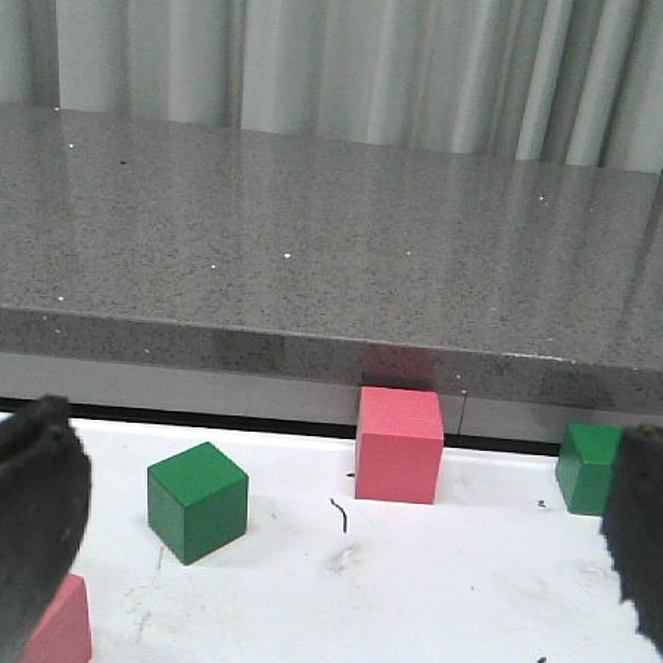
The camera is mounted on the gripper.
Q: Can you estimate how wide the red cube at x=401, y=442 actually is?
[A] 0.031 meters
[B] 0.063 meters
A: [B]
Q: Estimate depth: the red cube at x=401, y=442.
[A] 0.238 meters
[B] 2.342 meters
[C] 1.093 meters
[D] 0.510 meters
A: [D]
